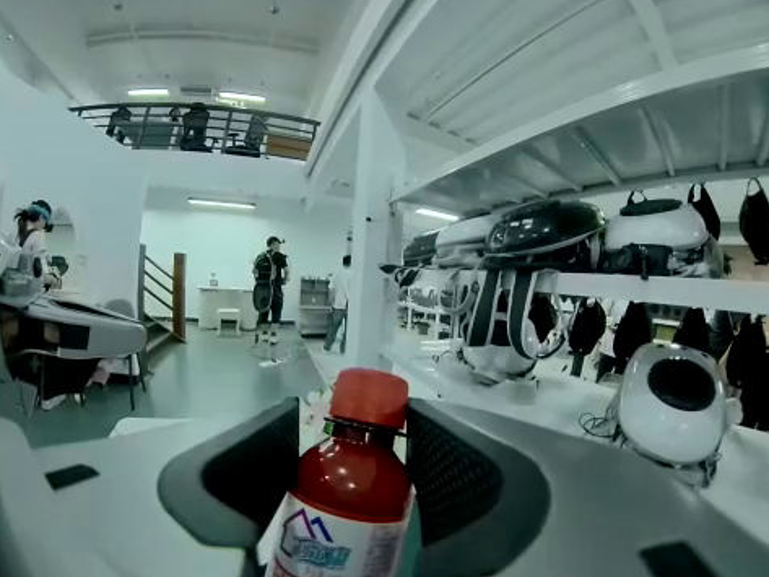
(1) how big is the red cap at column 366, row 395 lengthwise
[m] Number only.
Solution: 0.028
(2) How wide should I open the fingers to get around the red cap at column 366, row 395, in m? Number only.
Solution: 0.020
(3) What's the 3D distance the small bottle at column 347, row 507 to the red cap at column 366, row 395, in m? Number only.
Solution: 0.042
